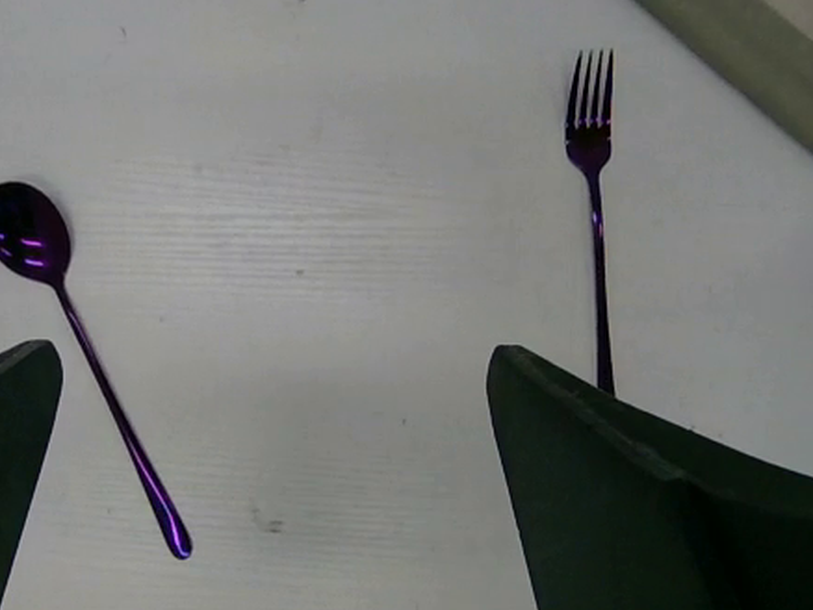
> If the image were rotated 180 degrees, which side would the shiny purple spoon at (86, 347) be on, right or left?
right
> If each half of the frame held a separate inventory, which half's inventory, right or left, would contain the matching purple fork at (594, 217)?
right
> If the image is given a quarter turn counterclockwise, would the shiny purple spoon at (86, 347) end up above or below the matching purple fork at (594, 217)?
below
